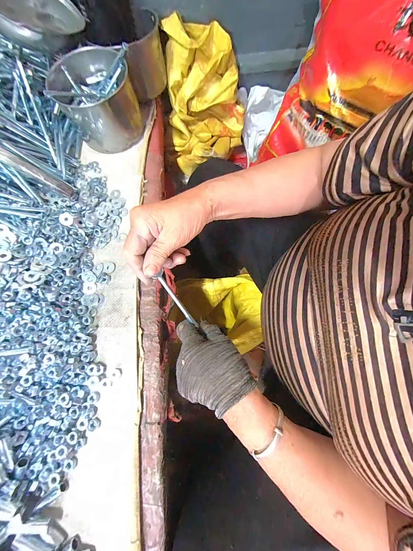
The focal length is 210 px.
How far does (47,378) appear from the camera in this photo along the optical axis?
274mm

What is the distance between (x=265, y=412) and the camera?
0.776ft

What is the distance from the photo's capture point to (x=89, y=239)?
13.82 inches

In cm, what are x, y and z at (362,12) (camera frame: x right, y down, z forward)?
(22.5, -37.8, 29.8)

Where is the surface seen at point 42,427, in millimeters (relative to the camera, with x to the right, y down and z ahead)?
(-207, 191, 261)

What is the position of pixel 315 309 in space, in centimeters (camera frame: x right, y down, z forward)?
(12.9, 4.0, 24.4)

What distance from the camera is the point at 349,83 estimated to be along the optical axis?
0.329 m

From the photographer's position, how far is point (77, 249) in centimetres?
33.9

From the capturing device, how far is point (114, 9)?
14.23 inches

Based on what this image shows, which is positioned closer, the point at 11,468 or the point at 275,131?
the point at 11,468

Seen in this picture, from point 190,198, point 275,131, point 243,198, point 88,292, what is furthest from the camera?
point 275,131

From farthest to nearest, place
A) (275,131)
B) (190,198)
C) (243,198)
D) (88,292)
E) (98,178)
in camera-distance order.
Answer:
(275,131)
(98,178)
(88,292)
(243,198)
(190,198)

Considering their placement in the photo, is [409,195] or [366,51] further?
[366,51]

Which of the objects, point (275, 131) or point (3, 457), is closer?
point (3, 457)

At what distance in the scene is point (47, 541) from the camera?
23.5cm

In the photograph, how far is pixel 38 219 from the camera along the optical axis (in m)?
0.332

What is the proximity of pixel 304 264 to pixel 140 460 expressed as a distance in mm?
334

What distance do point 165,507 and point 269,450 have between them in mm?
153

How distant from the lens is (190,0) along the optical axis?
39.3cm

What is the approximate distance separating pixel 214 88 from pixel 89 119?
27.1 cm

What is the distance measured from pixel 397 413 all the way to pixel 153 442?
26.8 centimetres

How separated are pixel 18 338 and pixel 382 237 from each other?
1.463ft

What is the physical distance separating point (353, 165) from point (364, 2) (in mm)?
287
